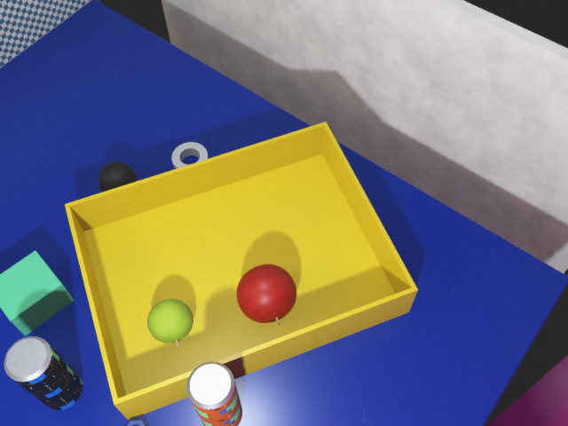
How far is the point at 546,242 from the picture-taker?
1.161m

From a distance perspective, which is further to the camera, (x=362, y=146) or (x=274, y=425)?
(x=362, y=146)

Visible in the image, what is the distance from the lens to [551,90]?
0.914 m

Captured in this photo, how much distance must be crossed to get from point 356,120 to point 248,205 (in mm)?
398

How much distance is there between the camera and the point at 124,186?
0.902 meters

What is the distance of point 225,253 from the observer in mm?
926

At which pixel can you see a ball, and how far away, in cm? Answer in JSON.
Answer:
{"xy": [115, 176], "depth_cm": 93.7}

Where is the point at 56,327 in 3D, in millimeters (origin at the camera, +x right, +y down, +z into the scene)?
(-315, 158, 873)

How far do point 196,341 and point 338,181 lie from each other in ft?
1.067

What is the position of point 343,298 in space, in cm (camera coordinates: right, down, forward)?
(8.3, 12.0, 88.6)

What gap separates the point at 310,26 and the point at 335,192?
35.5cm

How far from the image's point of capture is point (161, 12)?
91.95 inches

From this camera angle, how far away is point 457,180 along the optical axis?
1.197 meters

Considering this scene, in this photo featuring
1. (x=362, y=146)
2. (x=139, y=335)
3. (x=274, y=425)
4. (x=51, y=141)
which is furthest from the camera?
(x=362, y=146)

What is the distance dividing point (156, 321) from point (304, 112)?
68.9cm

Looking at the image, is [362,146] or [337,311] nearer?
[337,311]

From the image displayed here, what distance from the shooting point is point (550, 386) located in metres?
1.039

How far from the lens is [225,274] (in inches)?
35.74
